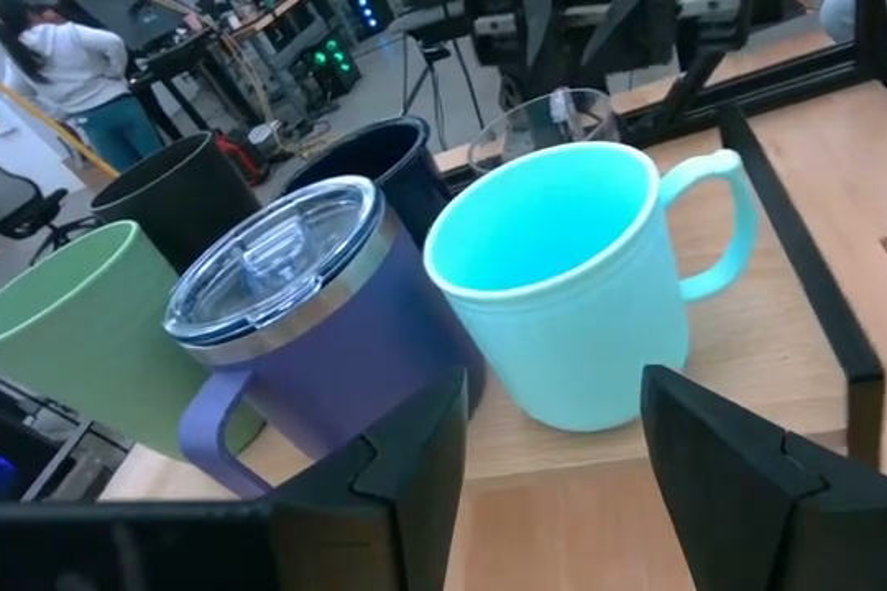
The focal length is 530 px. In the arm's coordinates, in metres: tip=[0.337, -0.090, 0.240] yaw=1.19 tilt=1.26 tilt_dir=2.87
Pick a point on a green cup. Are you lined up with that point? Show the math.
Green cup: at (74, 342)
Where the gripper would land if lowered straight down: below the image
Error right in the image ≈ -0.205 m
Error up in the image ≈ 0.089 m
Image right, in the arm's axes = (cos(yaw), sin(yaw)) = (cos(1.19), sin(1.19)) = (0.372, 0.928)
Image up, in the arm's axes = (-sin(yaw), cos(yaw)) = (-0.928, 0.372)
Move = error right × image right + error up × image up = -0.205 × (0.372, 0.928) + 0.089 × (-0.928, 0.372) = (-0.159, -0.157) m
Target = tip + move = (0.337, -0.090) + (-0.159, -0.157) = (0.178, -0.247) m
Distance to move = √((-0.159)² + (-0.157)²) = 0.223 m
Lined up (within 0.02 m)? 0.223 ≥ 0.02, so no
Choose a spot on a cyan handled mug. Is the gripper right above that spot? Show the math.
Cyan handled mug: at (549, 260)
Where the gripper would land if lowered straight down: below the image
Error right in the image ≈ -0.008 m
Error up in the image ≈ 0.116 m
Image right, in the arm's axes = (cos(yaw), sin(yaw)) = (cos(1.19), sin(1.19)) = (0.372, 0.928)
Image up, in the arm's axes = (-sin(yaw), cos(yaw)) = (-0.928, 0.372)
Move = error right × image right + error up × image up = -0.008 × (0.372, 0.928) + 0.116 × (-0.928, 0.372) = (-0.111, 0.036) m
Target = tip + move = (0.337, -0.090) + (-0.111, 0.036) = (0.226, -0.054) m
Distance to move = √((-0.111)² + 0.036²) = 0.117 m
Lined up (within 0.02 m)? 0.117 ≥ 0.02, so no
